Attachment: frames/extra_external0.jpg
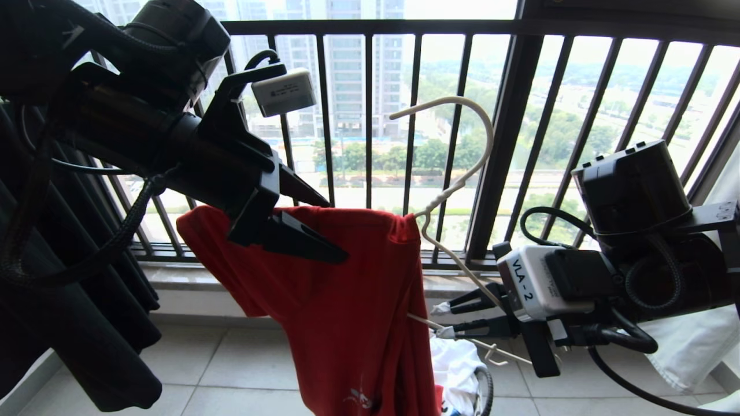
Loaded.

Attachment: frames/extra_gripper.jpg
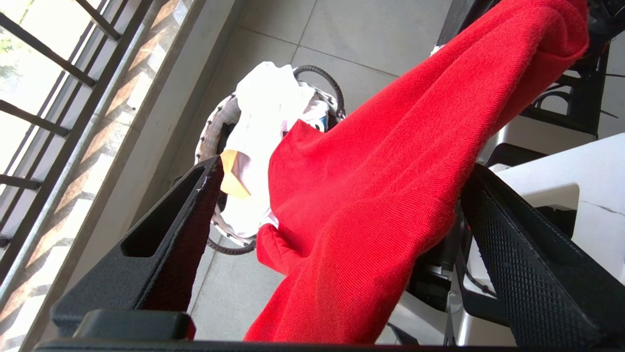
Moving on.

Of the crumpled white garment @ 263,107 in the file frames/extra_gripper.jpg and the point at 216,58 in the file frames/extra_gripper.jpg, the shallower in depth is the crumpled white garment @ 263,107 in the file frames/extra_gripper.jpg.
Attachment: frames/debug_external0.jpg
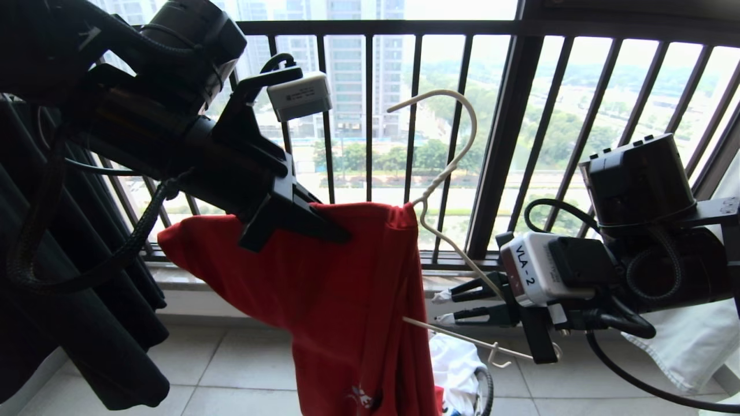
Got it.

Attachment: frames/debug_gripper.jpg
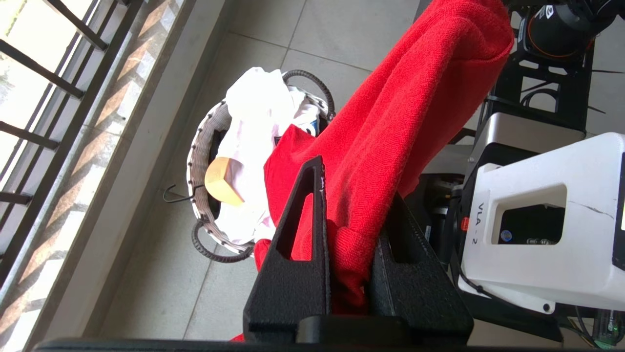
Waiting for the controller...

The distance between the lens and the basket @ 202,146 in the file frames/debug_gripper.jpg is 0.718 m.
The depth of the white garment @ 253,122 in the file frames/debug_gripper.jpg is 0.693 m.
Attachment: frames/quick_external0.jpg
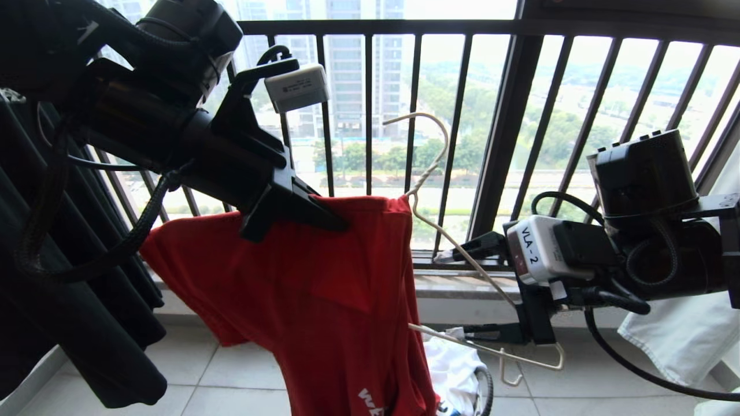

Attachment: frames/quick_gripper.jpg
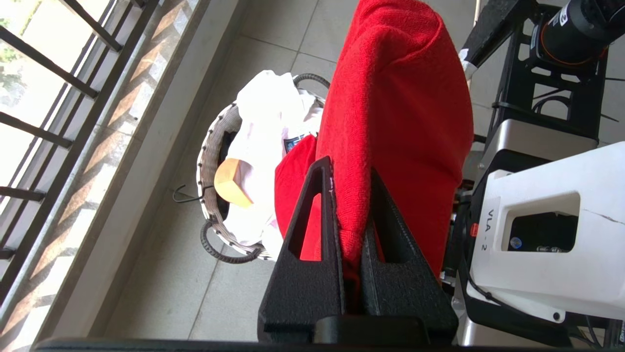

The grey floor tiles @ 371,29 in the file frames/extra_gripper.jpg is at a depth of 1.138 m.
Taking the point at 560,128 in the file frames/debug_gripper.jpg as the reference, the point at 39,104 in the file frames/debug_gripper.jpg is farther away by 0.217 m.
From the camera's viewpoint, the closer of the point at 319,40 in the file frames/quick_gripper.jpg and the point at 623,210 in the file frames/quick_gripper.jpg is the point at 623,210 in the file frames/quick_gripper.jpg.
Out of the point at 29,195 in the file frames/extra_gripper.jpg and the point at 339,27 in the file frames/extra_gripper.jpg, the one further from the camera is the point at 339,27 in the file frames/extra_gripper.jpg.
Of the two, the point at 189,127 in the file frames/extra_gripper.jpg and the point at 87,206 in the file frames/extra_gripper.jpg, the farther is the point at 189,127 in the file frames/extra_gripper.jpg.
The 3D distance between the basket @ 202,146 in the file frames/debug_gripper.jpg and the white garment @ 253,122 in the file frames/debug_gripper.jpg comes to 0.132 m.
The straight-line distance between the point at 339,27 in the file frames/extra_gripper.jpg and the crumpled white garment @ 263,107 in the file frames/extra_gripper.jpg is 0.629 m.
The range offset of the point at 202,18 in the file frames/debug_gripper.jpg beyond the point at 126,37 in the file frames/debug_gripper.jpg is 0.171 m.
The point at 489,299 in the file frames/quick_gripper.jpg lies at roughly 0.449 m from the camera.
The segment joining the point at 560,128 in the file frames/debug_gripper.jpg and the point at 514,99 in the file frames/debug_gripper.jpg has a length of 0.082 m.
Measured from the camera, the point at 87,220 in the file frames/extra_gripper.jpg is 0.731 m away.
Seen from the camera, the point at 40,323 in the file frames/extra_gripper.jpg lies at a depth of 0.699 m.
